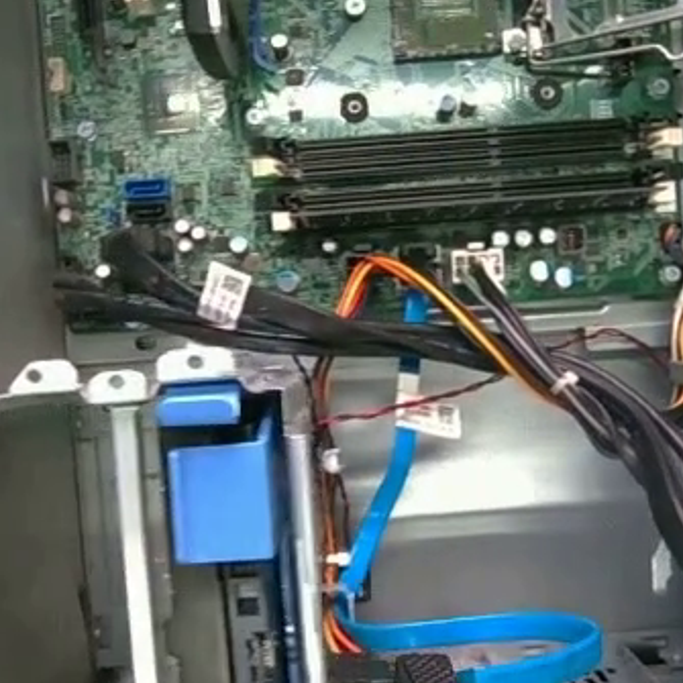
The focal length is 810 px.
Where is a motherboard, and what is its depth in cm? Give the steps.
Position in the image: (304, 76)
Opposite edges: (45, 93), (675, 93)
Size in pixels = 675 - 45 = 630 px
Real size ≈ 24.5 cm
Distance = focal length * real size / size in pixels = 810 * 24.5 / 630 = 31.5 cm
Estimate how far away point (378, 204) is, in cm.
30.6
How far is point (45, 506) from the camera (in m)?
0.293
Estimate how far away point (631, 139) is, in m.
0.307
